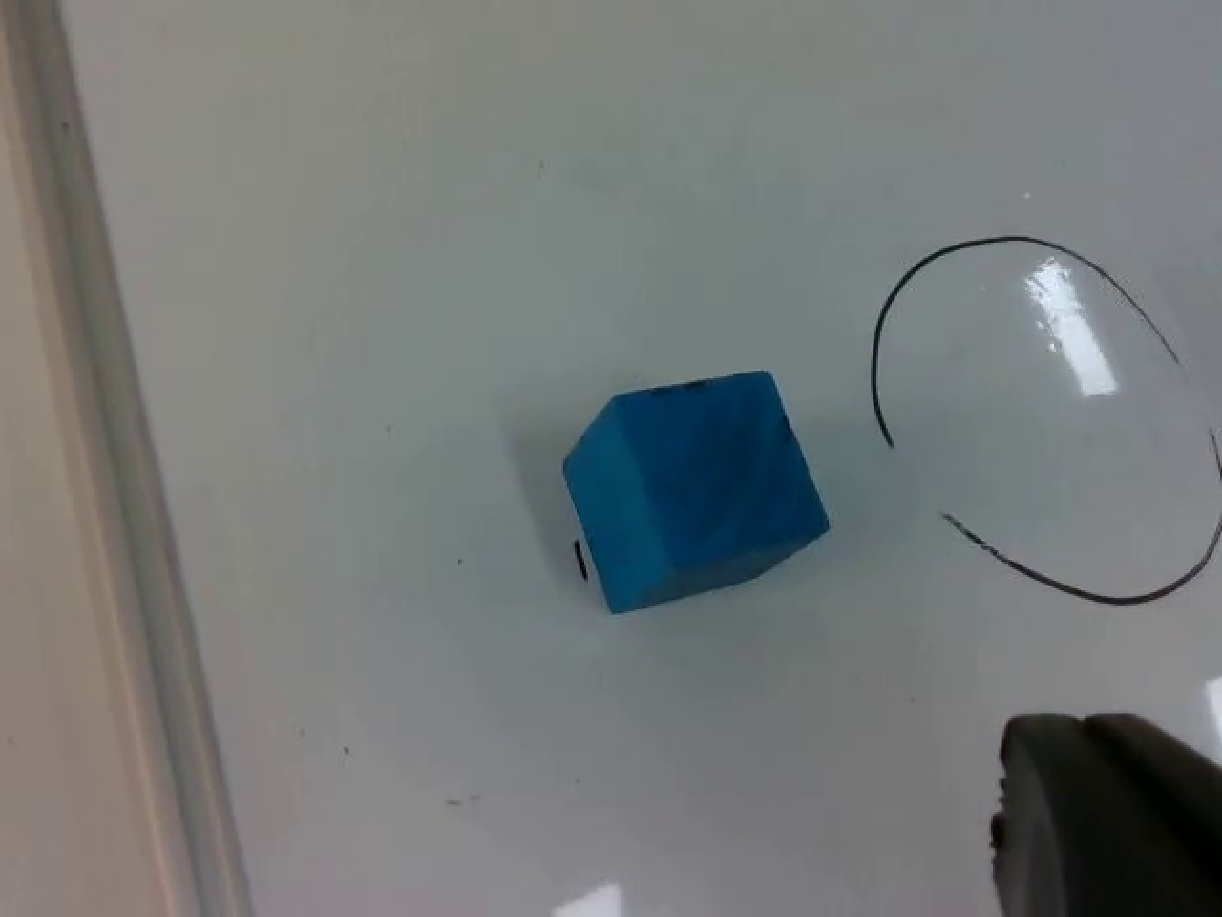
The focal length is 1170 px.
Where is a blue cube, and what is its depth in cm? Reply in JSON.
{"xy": [694, 491], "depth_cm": 30.5}
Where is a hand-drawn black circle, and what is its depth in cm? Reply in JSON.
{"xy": [961, 526], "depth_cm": 39.2}
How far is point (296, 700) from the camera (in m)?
0.302
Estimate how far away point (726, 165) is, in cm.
42.4
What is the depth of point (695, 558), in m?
0.298
